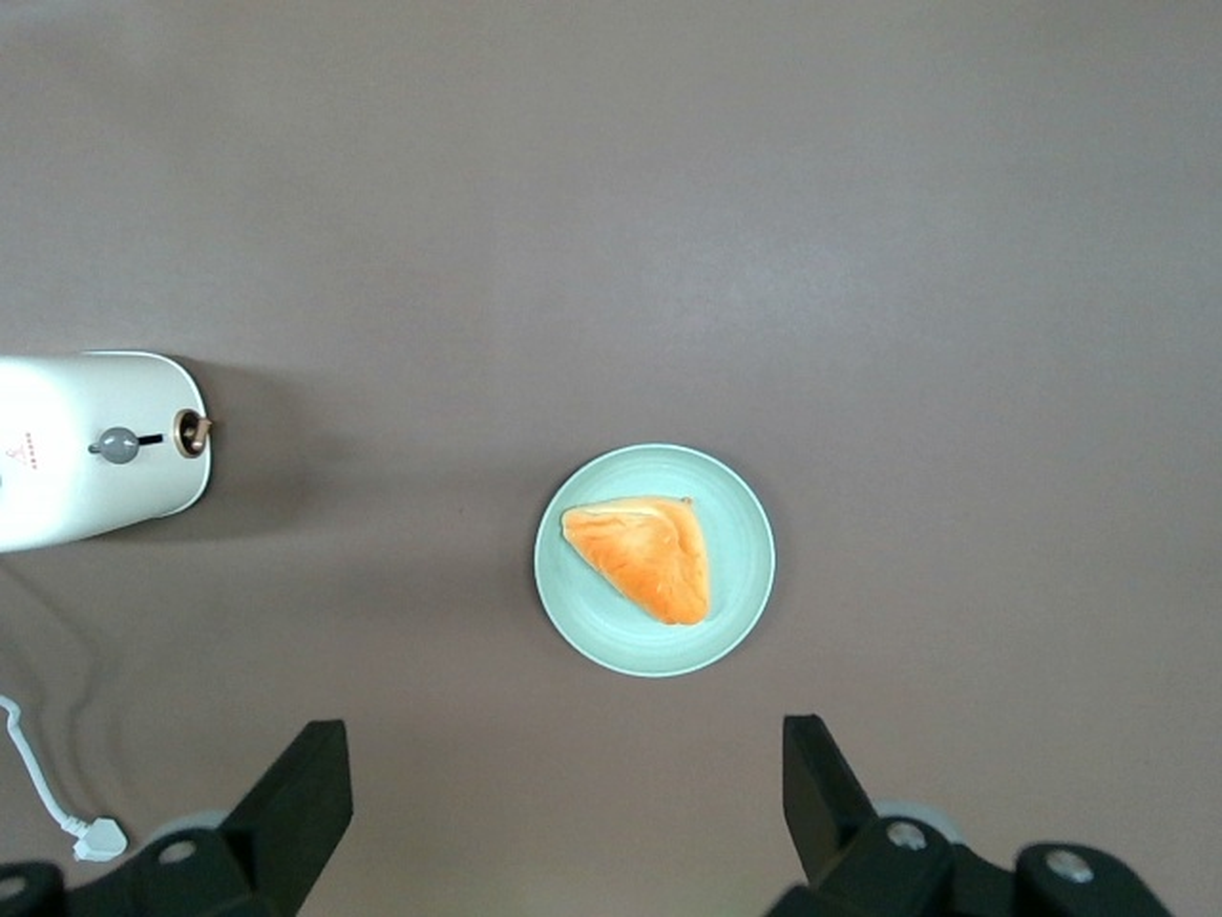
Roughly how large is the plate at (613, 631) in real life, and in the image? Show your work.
True span ≈ 20.2 cm
Opposite edges: (535, 559), (774, 559)
Apparent span = 774 − 535 = 239 px
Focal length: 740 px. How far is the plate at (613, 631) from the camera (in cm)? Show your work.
Distance from the camera = focal length × true span ÷ apparent span = 740 × 20.2 ÷ 239 = 62.5 cm
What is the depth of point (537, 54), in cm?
58.5
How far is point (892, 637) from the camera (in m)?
0.647
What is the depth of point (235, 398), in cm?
62.0
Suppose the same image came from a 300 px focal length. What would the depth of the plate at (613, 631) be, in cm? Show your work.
Distance from the camera = focal length × true span ÷ apparent span = 300 × 20.2 ÷ 239 = 25.4 cm
